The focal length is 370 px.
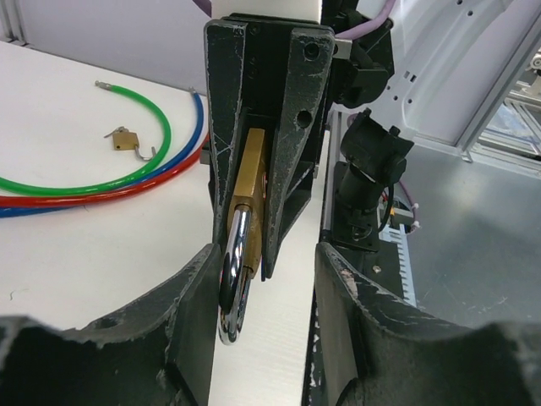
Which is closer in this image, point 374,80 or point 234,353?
point 374,80

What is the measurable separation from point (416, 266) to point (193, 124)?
43.8 cm

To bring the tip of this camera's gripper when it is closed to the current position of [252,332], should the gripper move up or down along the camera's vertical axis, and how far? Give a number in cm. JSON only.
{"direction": "down", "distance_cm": 12.0}

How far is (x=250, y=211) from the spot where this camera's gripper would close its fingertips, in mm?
22

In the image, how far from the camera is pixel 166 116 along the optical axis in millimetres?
660

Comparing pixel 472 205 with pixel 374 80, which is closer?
pixel 374 80

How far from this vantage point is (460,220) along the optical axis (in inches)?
24.08

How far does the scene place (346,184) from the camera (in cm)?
54.3

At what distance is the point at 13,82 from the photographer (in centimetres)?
64.0

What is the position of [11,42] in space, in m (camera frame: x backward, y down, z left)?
(-0.782, -0.344, 0.556)

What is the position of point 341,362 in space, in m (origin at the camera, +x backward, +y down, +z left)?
(-0.089, 0.039, -0.017)

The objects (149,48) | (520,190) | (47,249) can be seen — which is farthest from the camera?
(149,48)

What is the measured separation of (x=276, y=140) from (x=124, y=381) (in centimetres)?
14.6

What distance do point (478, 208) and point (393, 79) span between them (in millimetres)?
339

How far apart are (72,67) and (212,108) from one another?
0.68 m

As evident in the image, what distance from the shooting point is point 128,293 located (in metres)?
0.39

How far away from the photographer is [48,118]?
0.58m

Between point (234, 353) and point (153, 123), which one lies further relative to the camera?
point (153, 123)

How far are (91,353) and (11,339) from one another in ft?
0.04

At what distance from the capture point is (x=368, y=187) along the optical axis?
52.5 centimetres

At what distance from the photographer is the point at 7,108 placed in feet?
1.91

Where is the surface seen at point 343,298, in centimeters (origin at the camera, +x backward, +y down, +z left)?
(-8.8, 2.3, -1.8)

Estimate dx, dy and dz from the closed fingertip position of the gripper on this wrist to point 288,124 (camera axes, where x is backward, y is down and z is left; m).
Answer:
(-0.036, -0.059, -0.010)

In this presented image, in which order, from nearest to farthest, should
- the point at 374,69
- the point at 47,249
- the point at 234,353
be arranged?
the point at 374,69 < the point at 234,353 < the point at 47,249

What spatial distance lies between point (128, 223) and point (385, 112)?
13.95 inches

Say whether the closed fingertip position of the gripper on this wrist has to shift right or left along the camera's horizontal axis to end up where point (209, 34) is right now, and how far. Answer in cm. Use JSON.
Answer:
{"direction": "left", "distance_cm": 3.0}

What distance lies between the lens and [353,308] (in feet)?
0.27
